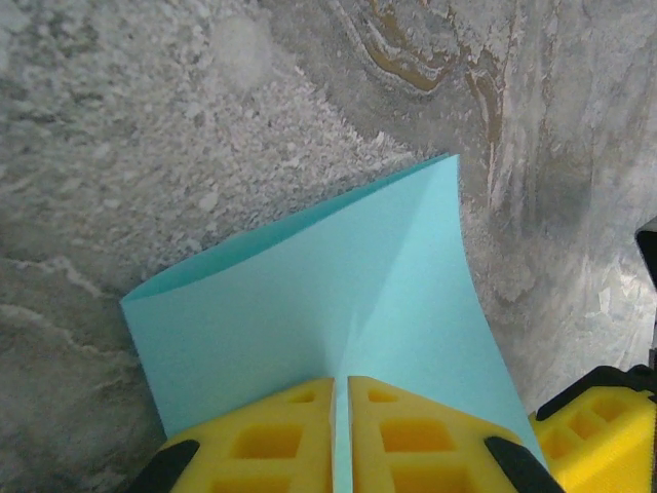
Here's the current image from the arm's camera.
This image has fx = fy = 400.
Which is farther from the spot the photo was taken from, the surface at (166,445) or the paper @ (329,298)? The paper @ (329,298)
Which is farther from the spot the photo was taken from, the surface at (209,176) or the surface at (384,81)? The surface at (384,81)
Which is farther from the spot the photo was taken from, the surface at (549,17) or the surface at (331,135)? The surface at (549,17)
Which is farther from the spot the photo was taken from, the surface at (491,48) or the surface at (287,372)? The surface at (491,48)
